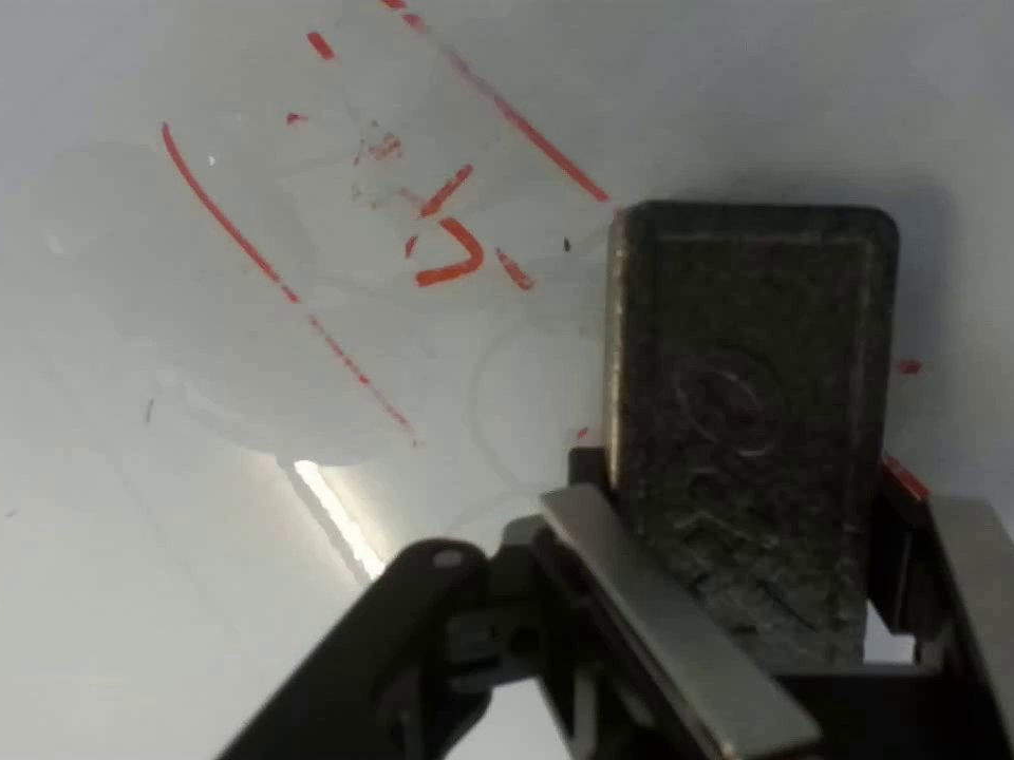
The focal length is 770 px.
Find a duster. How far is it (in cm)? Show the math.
Pixel: (753, 318)
Opposite edges: (604, 425), (881, 442)
Apparent size = sqrt((881 - 604)**2 + (442 - 425)**2) = 278 px
Real size ~ 5.0 cm
Distance from the camera = focal length * real size / apparent size = 770 * 5.0 / 278 = 13.8 cm
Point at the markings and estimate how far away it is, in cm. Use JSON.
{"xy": [473, 253], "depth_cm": 18.1}
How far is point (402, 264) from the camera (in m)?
0.18
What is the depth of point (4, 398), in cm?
20.4
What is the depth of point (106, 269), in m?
0.20
